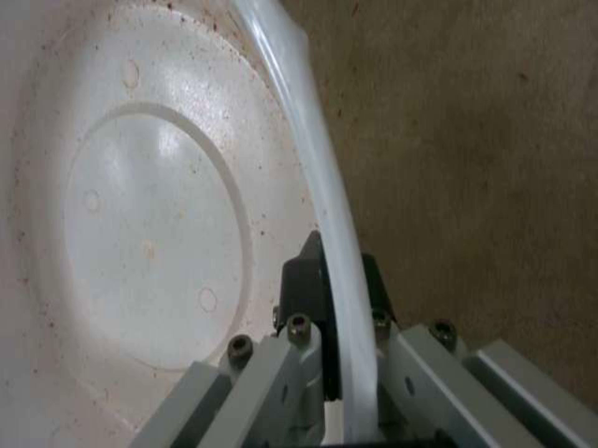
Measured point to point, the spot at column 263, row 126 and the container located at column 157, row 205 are 70 mm apart.
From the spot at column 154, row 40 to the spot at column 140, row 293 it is 110 mm.
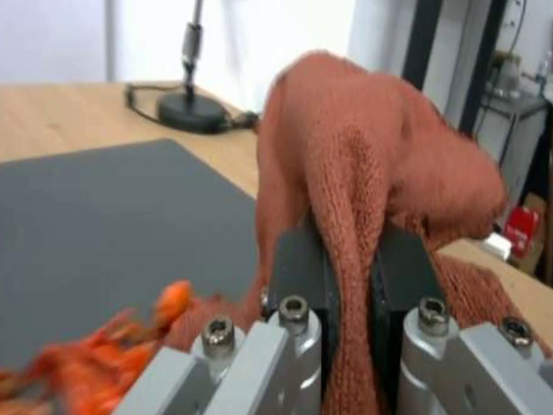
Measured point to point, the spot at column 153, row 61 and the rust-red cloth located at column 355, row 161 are 1228 mm apart.
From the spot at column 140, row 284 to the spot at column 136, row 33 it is 1005 mm.
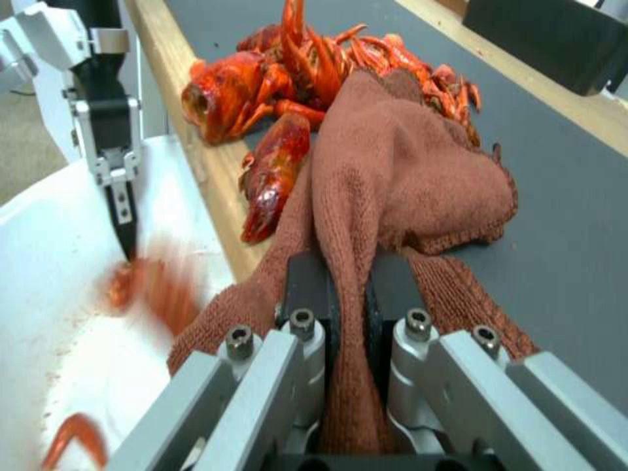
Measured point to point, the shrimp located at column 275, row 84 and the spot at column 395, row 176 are 95 mm apart.
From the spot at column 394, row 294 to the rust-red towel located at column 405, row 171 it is 64 mm.
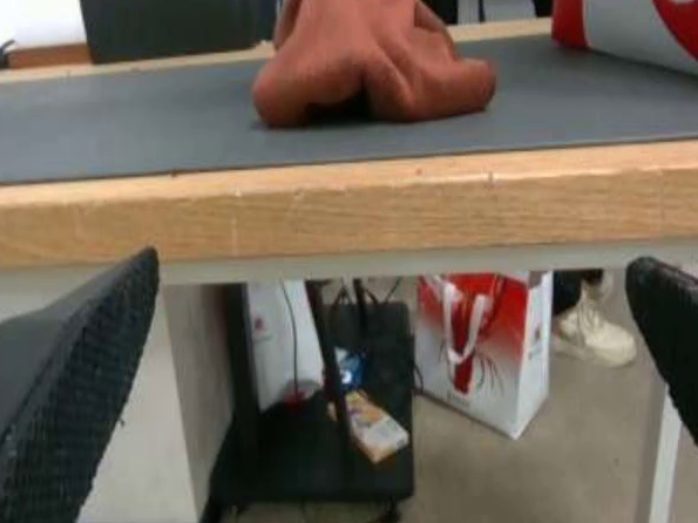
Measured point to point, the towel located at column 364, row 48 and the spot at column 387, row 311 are 1455 mm apart.
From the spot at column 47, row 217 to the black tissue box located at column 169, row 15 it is 620 mm.
